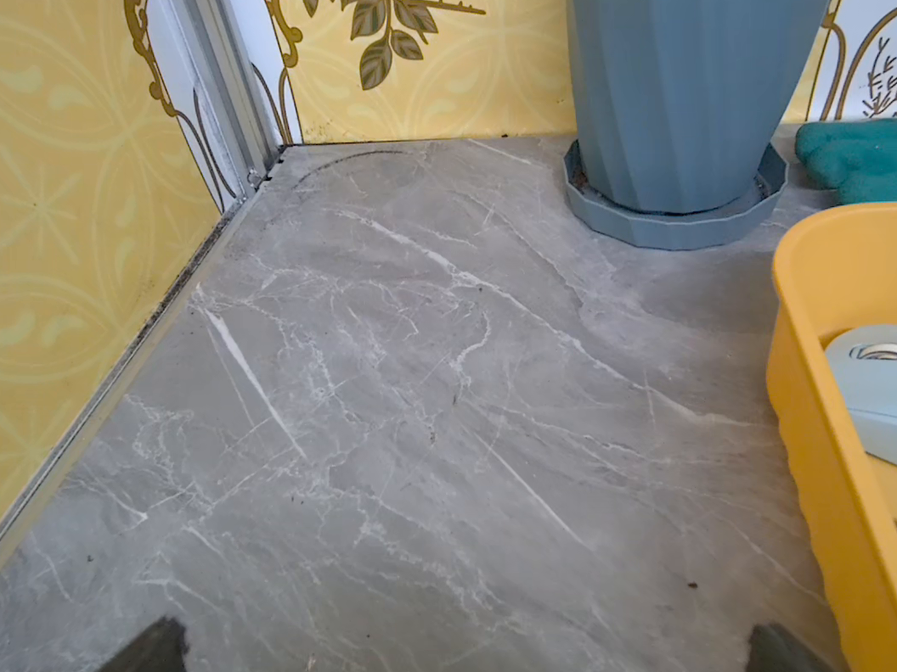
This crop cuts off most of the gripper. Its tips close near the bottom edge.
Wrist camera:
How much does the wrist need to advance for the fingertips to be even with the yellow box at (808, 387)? About 0.094 m
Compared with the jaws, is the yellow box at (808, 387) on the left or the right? Right
